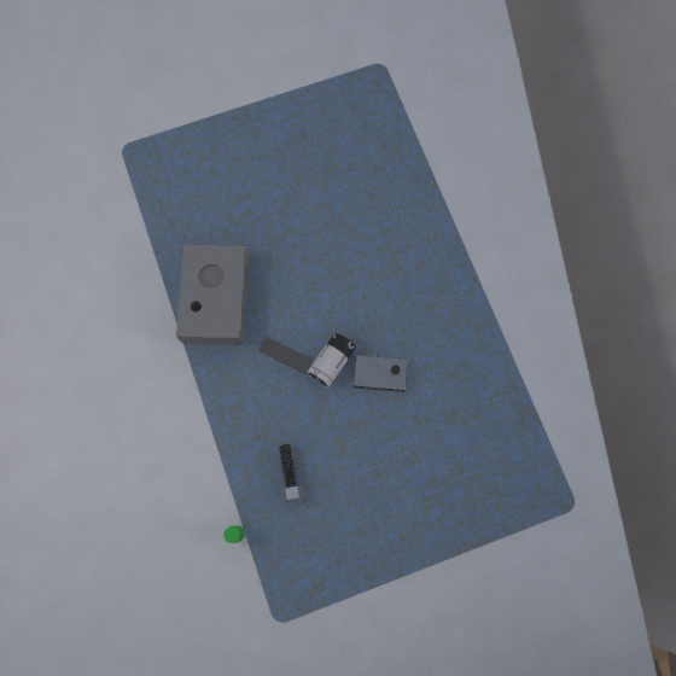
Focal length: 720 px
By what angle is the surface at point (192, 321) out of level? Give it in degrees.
Roughly 0°
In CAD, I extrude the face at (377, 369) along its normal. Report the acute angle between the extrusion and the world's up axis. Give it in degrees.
Roughly 0°
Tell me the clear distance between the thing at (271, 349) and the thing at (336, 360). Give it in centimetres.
Roughly 0.8 cm
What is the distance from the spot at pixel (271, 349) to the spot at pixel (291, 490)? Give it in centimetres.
Roughly 18.0 cm
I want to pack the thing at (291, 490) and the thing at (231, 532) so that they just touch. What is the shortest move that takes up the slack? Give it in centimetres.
Roughly 5.6 cm
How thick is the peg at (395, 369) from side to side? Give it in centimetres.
Roughly 1.1 cm
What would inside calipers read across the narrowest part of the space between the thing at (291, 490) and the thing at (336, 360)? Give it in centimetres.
Roughly 8.3 cm
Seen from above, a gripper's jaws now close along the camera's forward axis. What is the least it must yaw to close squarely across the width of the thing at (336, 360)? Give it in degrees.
Roughly 56°
